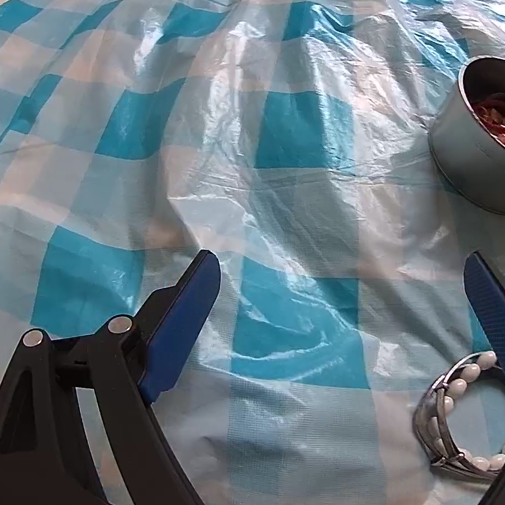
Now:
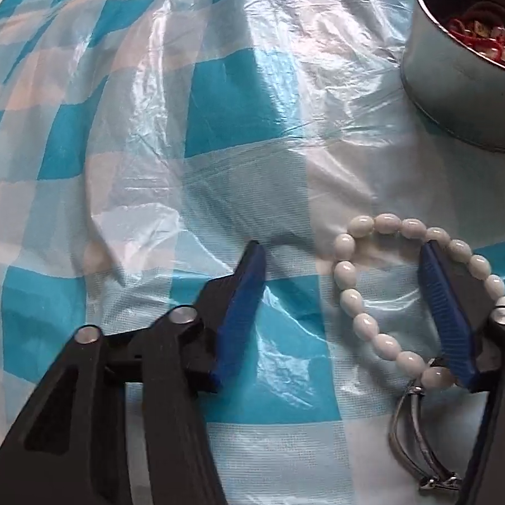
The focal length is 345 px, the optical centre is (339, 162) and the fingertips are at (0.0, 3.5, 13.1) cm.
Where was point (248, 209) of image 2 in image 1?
[308, 219]
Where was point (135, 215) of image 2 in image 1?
[210, 205]
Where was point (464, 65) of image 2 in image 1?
[483, 144]
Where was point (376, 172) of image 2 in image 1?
[405, 212]
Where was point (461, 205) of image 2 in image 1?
[463, 246]
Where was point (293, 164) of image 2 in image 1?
[347, 192]
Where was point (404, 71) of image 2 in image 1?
[432, 138]
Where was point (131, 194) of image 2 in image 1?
[205, 188]
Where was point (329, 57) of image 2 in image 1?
[378, 116]
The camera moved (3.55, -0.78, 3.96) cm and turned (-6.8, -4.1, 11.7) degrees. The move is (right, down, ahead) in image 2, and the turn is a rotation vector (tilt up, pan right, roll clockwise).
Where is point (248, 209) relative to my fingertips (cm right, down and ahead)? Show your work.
Same point in image 1: (308, 219)
Lens distortion: small
Corrected for the turn = (308, 219) rotated by (6.8, 4.1, -11.7) degrees = (341, 180)
Parallax in x = 341 - 248 = 93 px
Pixels from centre = 341 - 339 = 2 px
Depth = (focal length * move right - pixels from centre * move ahead) / parallax = (345 * 3.55 - 2 * 3.96) / 93 = (1224.75 - 7.92) / 93 = 1216.83 / 93 = 13.1 cm
Right of the camera = (x - centre x) * depth / focal length = (248 - 339) * 13.1 / 345 = -3.5 cm
Down from the camera = (y - centre y) * depth / focal length = (209 - 162) * 13.1 / 345 = 1.8 cm
From the fingertips = (right, down, depth) - fingertips = (-3.5, 1.8, 13.1) - (0.0, 3.5, 13.1) = (-3.5, -1.7, 0.0) cm
Between the fingers? maybe
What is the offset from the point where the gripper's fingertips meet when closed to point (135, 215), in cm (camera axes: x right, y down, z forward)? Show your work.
Same point in image 1: (210, 205)
Lens distortion: too large to triangulate
Depth by eye: about 11.7 cm
Right of the camera: about -8.0 cm
Down from the camera: about 2.1 cm
From the fingertips = (right, down, depth) - fingertips = (-8.0, 2.1, 11.7) - (0.0, 3.5, 13.1) = (-8.0, -1.4, -1.4) cm
Between the fingers? no
